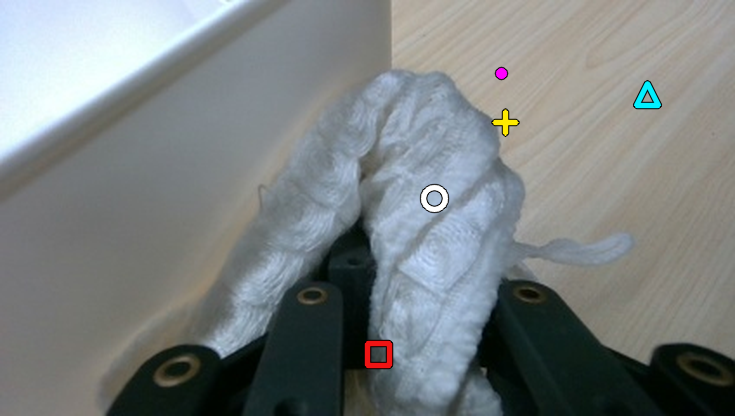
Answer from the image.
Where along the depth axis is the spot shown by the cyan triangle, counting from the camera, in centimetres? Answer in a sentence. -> The range from the camera to the spot shown by the cyan triangle is 22.4 centimetres.
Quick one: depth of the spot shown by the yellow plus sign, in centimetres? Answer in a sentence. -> The depth of the spot shown by the yellow plus sign is 22.9 centimetres.
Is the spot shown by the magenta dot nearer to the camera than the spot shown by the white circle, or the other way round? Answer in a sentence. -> In this photo, of the spot shown by the white circle and the spot shown by the magenta dot, the one closer to the camera is the spot shown by the white circle.
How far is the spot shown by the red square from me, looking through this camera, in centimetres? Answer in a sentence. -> The scene depth at the spot shown by the red square is 7.4 centimetres.
